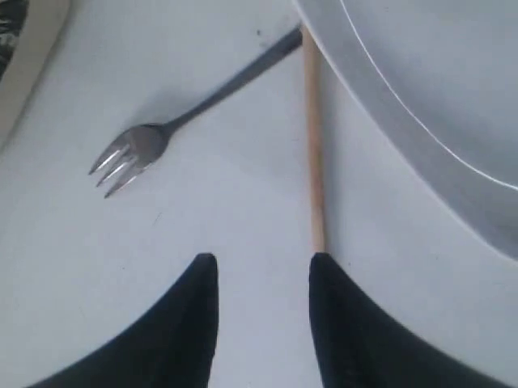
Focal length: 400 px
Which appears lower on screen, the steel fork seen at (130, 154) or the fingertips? In the picture, the fingertips appear lower than the steel fork seen at (130, 154).
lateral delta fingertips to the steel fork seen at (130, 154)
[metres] Best guess: 0.072 m to the left.
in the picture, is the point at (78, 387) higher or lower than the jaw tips In the picture, the point at (78, 387) appears lower than the jaw tips.
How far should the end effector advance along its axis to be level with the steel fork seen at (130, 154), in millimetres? It's 111 mm.
